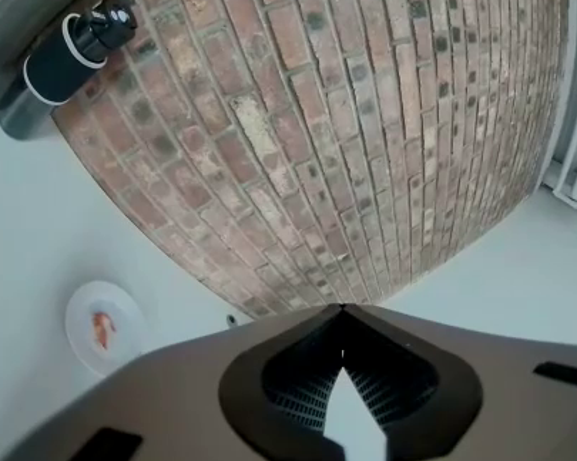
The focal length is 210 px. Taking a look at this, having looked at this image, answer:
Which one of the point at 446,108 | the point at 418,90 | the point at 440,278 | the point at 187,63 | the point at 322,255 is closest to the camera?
the point at 187,63

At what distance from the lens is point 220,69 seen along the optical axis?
31.1 cm

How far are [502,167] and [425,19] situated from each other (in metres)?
0.763

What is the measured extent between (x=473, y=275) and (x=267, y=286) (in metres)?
1.055

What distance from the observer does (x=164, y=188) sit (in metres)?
0.430

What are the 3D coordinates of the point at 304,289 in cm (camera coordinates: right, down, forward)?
(5.1, 21.1, 76.6)

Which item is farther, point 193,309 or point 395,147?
point 193,309

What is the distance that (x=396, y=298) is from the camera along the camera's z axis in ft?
3.327

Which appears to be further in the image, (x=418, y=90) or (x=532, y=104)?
(x=532, y=104)

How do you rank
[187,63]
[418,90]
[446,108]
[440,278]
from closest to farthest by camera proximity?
[187,63]
[418,90]
[446,108]
[440,278]

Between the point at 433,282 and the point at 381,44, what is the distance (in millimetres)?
1107

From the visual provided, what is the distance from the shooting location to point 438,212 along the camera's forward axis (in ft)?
2.228

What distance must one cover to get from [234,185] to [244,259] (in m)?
0.226

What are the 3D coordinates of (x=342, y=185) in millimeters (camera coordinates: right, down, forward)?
(132, -111, 513)

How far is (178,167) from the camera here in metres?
0.409

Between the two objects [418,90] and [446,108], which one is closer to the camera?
[418,90]

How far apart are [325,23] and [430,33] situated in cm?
25.5

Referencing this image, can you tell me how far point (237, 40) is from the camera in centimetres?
28.3

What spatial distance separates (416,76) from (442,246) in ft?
2.650

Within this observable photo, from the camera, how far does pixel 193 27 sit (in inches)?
10.17

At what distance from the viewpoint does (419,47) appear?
1.006 ft

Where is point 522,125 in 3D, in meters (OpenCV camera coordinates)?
(0.942, -0.419, 0.489)

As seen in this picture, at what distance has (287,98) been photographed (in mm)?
361
